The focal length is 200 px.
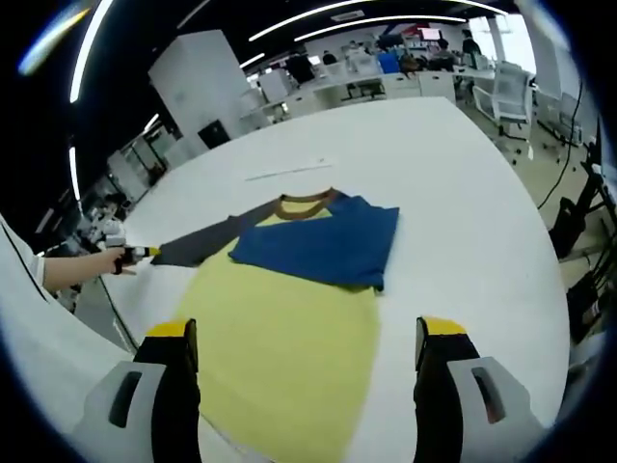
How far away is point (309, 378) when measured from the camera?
18.4cm

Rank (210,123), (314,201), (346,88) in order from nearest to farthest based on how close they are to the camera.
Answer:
(314,201) < (210,123) < (346,88)

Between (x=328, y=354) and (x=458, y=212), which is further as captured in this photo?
(x=458, y=212)

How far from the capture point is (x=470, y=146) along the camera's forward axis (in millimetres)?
347

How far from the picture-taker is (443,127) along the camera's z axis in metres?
0.44

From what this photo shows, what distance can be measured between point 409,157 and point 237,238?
416 mm

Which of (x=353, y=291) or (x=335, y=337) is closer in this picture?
(x=335, y=337)

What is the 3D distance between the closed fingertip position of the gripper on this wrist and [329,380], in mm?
116

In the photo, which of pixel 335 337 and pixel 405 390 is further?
pixel 335 337

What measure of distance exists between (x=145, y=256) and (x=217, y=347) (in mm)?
400

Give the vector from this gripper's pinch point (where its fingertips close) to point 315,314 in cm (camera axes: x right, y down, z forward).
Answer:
(0.1, 4.8, 11.2)

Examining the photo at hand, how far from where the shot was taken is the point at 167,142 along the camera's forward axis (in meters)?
4.04

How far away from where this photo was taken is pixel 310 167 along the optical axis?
0.51 m

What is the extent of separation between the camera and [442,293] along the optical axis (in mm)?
194

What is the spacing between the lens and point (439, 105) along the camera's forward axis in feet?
1.88

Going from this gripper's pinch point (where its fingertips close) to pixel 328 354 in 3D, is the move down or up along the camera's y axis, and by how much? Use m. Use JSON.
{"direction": "down", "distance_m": 0.082}

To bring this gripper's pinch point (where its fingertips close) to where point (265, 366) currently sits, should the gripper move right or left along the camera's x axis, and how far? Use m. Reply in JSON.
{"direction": "left", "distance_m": 0.061}

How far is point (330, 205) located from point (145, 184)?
620.4cm

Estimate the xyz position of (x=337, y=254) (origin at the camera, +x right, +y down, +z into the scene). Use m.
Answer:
(0.046, 0.032, 0.289)

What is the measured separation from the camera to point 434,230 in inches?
10.09

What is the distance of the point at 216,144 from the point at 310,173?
8.332 feet

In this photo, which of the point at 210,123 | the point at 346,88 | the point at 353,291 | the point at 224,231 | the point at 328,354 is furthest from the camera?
the point at 346,88

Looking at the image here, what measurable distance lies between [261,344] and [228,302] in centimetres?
10.2

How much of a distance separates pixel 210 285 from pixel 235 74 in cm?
363.2

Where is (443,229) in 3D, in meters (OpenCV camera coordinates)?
(0.202, -0.004, 0.250)

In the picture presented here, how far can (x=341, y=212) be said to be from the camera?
0.34m

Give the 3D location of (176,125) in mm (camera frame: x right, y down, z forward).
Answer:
(-2217, -1827, 2665)
